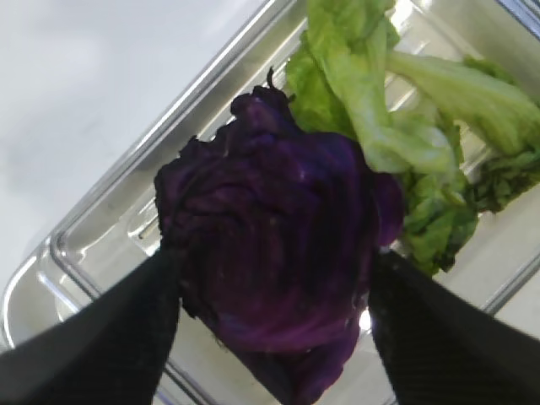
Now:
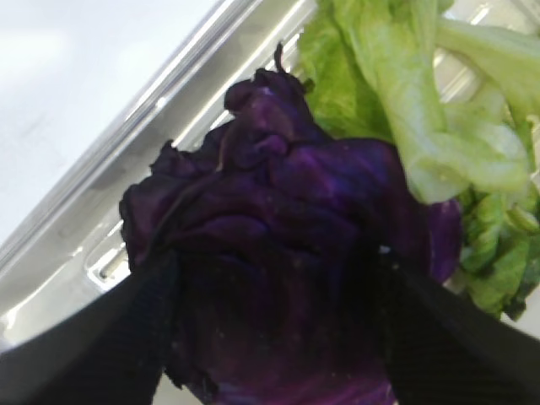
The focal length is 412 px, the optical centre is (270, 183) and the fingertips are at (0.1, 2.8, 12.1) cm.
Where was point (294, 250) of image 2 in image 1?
[272, 212]
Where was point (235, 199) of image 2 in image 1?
[236, 175]
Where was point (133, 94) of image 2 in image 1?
[169, 103]
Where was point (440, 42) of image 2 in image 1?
[390, 68]
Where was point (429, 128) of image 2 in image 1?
[378, 123]
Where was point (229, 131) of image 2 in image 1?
[232, 128]
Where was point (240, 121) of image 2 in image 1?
[240, 121]
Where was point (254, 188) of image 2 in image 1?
[249, 169]
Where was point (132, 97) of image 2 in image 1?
[167, 104]
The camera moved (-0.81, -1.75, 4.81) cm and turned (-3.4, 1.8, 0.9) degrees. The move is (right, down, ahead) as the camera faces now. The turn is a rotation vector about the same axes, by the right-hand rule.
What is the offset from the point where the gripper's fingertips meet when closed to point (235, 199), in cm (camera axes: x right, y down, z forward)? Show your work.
Match in image 1: (236, 175)
Lens distortion: small
With the camera's turn undone = (236, 175) rotated by (3.4, -1.8, -0.9) degrees = (222, 151)
Shift in y = 151 − 199 = -48 px
Pixels from centre = 151 − 183 = -32 px
Depth = (focal length × move down − pixels from centre × move ahead) ÷ shift = (412 × (-1.75) − (-32) × 4.81) ÷ (-48) = (-721 − (-153.92)) ÷ (-48) = -567.08 ÷ (-48) = 11.8 cm
Right of the camera = (x − centre x) × depth ÷ focal length = (235 − 270) × 11.8 ÷ 412 = -1.0 cm
Down from the camera = (y − centre y) × depth ÷ focal length = (199 − 183) × 11.8 ÷ 412 = 0.5 cm
Offset = (right, down, depth) − fingertips = (-1.0, 0.5, 11.8) − (0.1, 2.8, 12.1) = (-1.1, -2.3, -0.3) cm
Is that point where the fingertips would close? no
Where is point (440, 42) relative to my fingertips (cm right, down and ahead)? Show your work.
Match in image 1: (390, 68)
Lens distortion: small
With the camera's turn undone = (390, 68) rotated by (3.4, -1.8, -0.9) degrees = (376, 40)
Shift in x = 376 − 440 = -64 px
Pixels from centre = 376 − 270 = 106 px
Depth = (focal length × move right − pixels from centre × move ahead) ÷ shift = (412 × (-0.81) − 106 × 4.81) ÷ (-64) = (-333.72 − 509.86) ÷ (-64) = -843.58 ÷ (-64) = 13.2 cm
Right of the camera = (x − centre x) × depth ÷ focal length = (440 − 270) × 13.2 ÷ 412 = 5.4 cm
Down from the camera = (y − centre y) × depth ÷ focal length = (42 − 183) × 13.2 ÷ 412 = -4.5 cm
Offset = (right, down, depth) − fingertips = (5.4, -4.5, 13.2) − (0.1, 2.8, 12.1) = (5.3, -7.3, 1.1) cm
Is that point where the fingertips would close? no
